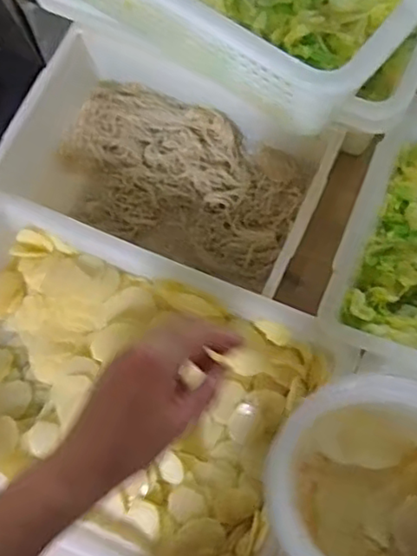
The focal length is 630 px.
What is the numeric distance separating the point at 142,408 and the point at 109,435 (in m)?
0.025

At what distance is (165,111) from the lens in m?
0.785

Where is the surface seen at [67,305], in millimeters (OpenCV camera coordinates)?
(-146, 30, 686)

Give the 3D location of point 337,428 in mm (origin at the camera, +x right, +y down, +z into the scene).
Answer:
(104, 122, 492)

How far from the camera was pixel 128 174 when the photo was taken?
2.557 ft

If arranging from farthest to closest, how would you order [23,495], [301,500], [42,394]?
[42,394]
[301,500]
[23,495]

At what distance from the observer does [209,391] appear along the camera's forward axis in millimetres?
431

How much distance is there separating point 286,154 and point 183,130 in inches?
5.04

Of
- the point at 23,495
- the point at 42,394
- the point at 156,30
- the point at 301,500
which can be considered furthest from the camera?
the point at 42,394

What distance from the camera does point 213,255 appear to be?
2.419ft

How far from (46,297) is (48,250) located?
5.4 centimetres

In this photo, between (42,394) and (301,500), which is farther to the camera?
(42,394)

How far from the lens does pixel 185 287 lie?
2.064 feet

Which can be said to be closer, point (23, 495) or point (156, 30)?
point (23, 495)

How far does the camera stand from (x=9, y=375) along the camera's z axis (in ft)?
2.370

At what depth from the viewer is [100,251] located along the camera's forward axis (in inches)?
27.88

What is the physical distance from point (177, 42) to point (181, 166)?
0.671ft

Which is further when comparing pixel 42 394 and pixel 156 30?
pixel 42 394

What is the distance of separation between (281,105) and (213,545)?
0.407m

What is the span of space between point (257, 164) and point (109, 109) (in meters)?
0.195

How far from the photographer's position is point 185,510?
0.593 m

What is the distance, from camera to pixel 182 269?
0.639m

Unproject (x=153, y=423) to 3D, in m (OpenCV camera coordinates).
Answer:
(-0.033, 0.093, 0.404)
